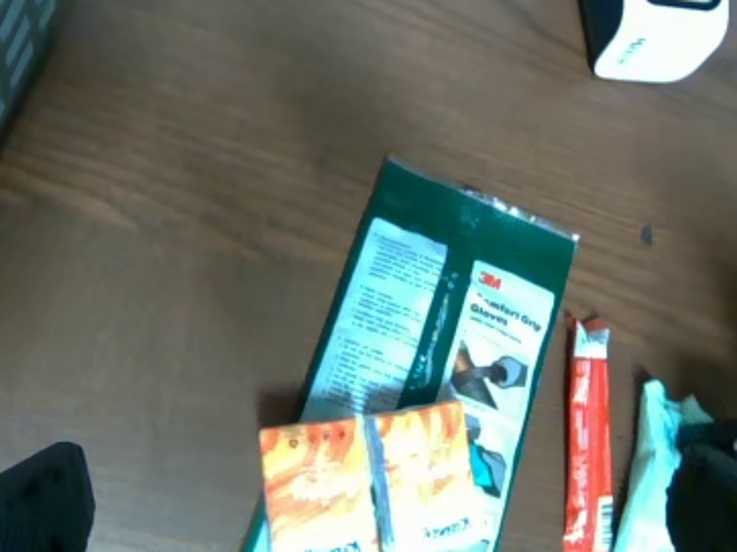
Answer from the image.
Distance from the end of the fingers to the red packet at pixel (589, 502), please. (in inches) Return JSON. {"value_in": 13.8}
Distance from the end of the fingers to the little barcode at pixel (603, 538), please. (in inches) Return JSON. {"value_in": 14.2}
